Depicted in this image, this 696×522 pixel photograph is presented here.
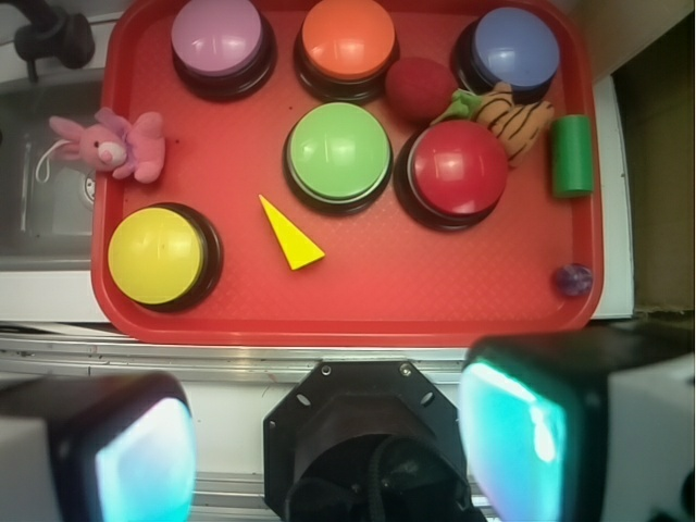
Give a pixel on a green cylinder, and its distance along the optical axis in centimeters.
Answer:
(572,156), 27.2 centimeters

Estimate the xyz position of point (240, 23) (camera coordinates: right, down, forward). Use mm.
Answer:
(-68, -183, 260)

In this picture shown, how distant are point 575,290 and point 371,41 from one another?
0.251m

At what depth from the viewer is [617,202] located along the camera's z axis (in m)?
0.295

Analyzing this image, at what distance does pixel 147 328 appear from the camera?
0.274m

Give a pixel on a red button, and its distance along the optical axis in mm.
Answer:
[457,168], 256 mm

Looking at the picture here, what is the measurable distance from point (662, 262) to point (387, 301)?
0.781ft

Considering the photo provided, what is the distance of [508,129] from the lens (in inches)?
10.23

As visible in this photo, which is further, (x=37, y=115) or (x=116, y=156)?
(x=37, y=115)

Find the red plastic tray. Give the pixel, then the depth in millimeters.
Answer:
(435, 305), 286 millimeters

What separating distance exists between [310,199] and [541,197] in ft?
0.627

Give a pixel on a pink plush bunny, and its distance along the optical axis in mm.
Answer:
(114, 146), 249 mm

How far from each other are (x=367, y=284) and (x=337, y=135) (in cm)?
11.5

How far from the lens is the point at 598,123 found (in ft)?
0.977

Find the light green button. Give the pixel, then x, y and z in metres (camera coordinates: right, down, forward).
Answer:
[338, 153], at (0.006, -0.081, 0.257)

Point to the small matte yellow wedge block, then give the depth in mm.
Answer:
[290, 234], 261 mm

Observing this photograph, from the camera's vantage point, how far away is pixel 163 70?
29.0 centimetres

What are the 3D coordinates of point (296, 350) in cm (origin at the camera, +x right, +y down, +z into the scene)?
(-2.7, 6.6, 28.1)

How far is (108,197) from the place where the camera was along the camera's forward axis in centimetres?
27.5

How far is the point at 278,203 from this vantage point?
0.287m

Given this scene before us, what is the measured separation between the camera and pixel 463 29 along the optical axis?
0.932 feet
